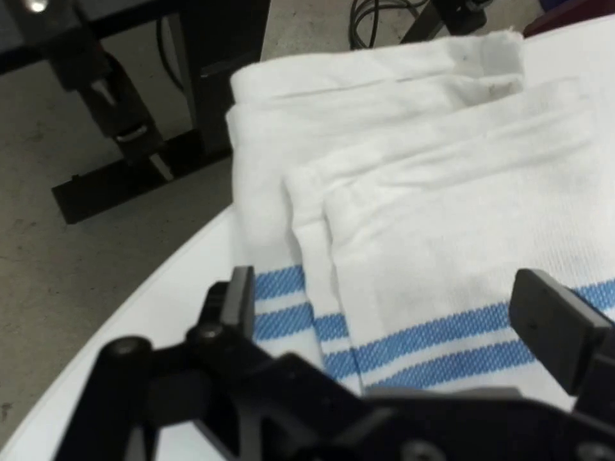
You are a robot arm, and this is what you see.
### When you look at this photo, can you tell me which of the two, the spot at pixel (232, 432) or the spot at pixel (546, 99), is positioned farther away from the camera that took it?
the spot at pixel (546, 99)

### What is the true 3D distance from the spot at pixel (342, 344) to the spot at pixel (313, 237)?
4.3 cm

### What depth does the camera see the spot at pixel (582, 235) at?
19.9 cm

### Less than 50 cm between the lens and the spot at pixel (593, 215)?
yes

### please estimate depth for the spot at pixel (190, 258)
18.1 cm

### Find the depth of the spot at pixel (313, 237).
18.4 cm

